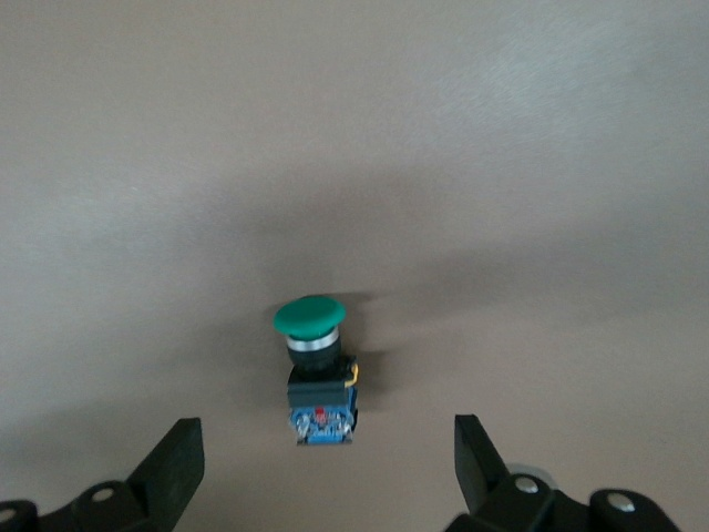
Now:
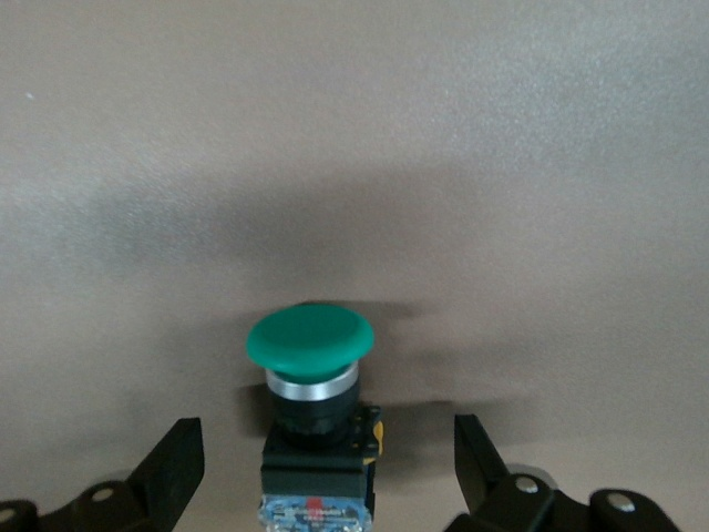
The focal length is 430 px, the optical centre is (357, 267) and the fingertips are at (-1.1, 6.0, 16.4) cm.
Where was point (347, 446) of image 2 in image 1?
[336, 376]
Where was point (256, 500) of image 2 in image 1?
[286, 411]
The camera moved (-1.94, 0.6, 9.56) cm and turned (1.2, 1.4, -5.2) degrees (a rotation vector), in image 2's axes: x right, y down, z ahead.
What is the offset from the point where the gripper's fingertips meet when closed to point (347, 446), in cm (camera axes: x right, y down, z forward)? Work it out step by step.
Match in image 1: (336, 376)
Lens distortion: small
Corrected for the turn = (336, 376) rotated by (-1.2, -1.4, 5.2) degrees = (315, 383)
Disparity in y = 383 - 446 = -63 px
Pixels from centre = 383 - 267 = 116 px
Depth = (focal length × move down - pixels from centre × move ahead) / disparity = (430 × 0.6 - 116 × 9.56) / (-63) = (258 - 1108.96) / (-63) = -850.96 / (-63) = 13.5 cm
Right of the camera = (x - centre x) × depth / focal length = (347 - 357) × 13.5 / 430 = -0.3 cm
Down from the camera = (y - centre y) × depth / focal length = (446 - 267) × 13.5 / 430 = 5.6 cm
Offset = (right, down, depth) - fingertips = (-0.3, 5.6, 13.5) - (-1.1, 6.0, 16.4) = (0.8, -0.4, -2.9) cm
Would closing now pinch that exact spot? maybe
